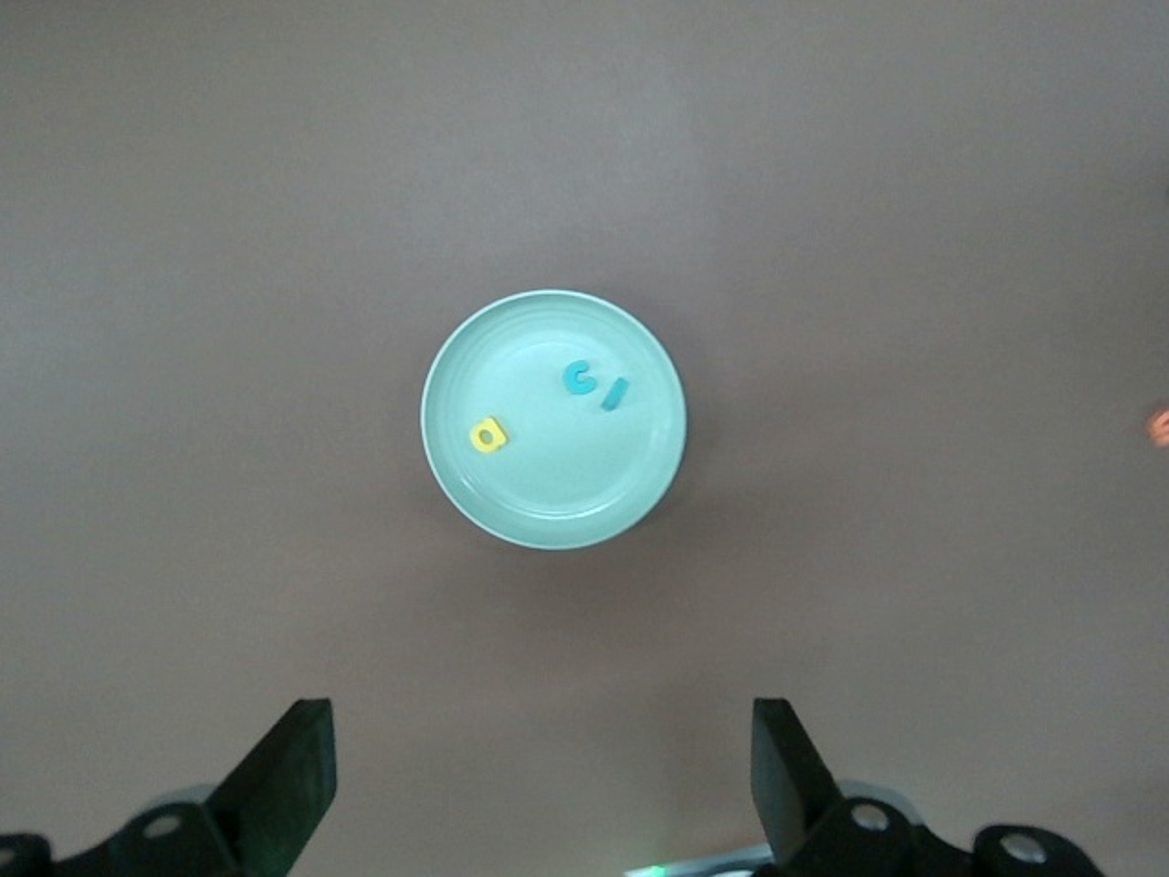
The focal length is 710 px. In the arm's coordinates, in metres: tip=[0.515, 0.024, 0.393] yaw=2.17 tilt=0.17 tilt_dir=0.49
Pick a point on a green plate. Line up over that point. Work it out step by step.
Green plate: at (554, 402)
Where the gripper would land: (585, 397)
Gap right in the picture: about -0.024 m
Gap up in the picture: about -0.004 m
Picture right, in the arm's axes = (cos(yaw), sin(yaw)) = (cos(2.17), sin(2.17)) = (-0.564, 0.826)
Picture up, in the arm's axes = (-sin(yaw), cos(yaw)) = (-0.826, -0.564)
Move = gap right * picture right + gap up * picture up = -0.024 * (-0.564, 0.826) + (-0.004) * (-0.826, -0.564) = (0.017, -0.018) m
Target = tip + move = (0.515, 0.024) + (0.017, -0.018) = (0.532, 0.006) m
Distance to move = sqrt(0.017^2 + (-0.018)^2) = 0.025 m
Lined up to begin with (within 0.02 m)? 0.025 >= 0.02, so no
